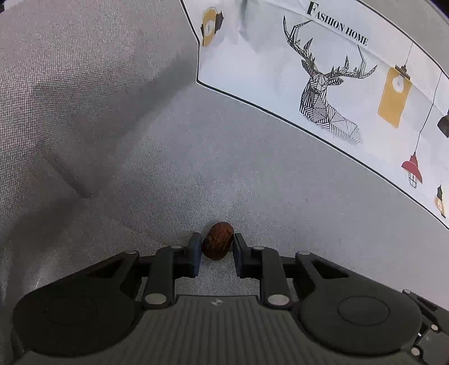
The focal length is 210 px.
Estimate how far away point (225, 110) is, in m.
0.25
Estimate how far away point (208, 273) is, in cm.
16.2
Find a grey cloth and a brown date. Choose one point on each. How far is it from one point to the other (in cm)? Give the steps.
Grey cloth: at (252, 174), depth ≈ 21.4 cm
Brown date: at (218, 240), depth ≈ 14.7 cm
Gap across the image ≈ 6.3 cm
Depth gap = 21.4 - 14.7 = 6.7 cm
Total distance = √(gap across the image² + depth gap²) = √(6.3² + 6.7²) = 9.2 cm
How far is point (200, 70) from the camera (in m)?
0.25
